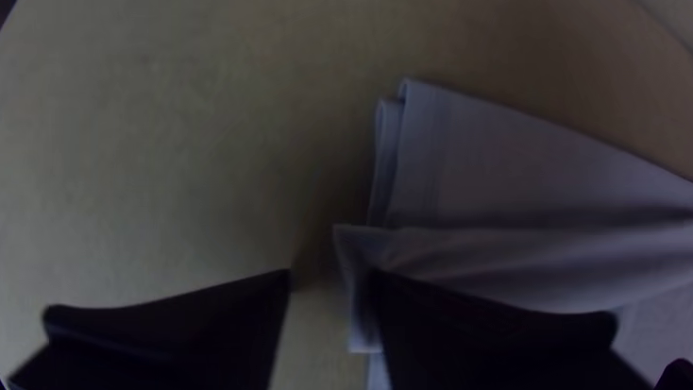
Prompt: How far does the camera sit from the surface at 179,235?
Response: Approximately 11.9 centimeters

Prompt: Distance of the surface at 210,83 from the lens?
Response: Approximately 13.2 centimeters

Prompt: From the surface at 210,83, how far is the surface at 397,42?
Response: Approximately 9.1 centimeters

Prompt: In this picture, how far from the camera is the surface at 590,176?
Response: Approximately 14.3 centimeters

Prompt: Depth estimate for the surface at 397,42, please.
Response: Approximately 14.7 centimeters

Prompt: How far is the surface at 572,158 from the surface at 288,71?
Response: Approximately 15.0 centimeters

Prompt: What's the as-the-crow-flies distance from the surface at 392,131 to the surface at 179,235?
Response: Approximately 9.6 centimeters

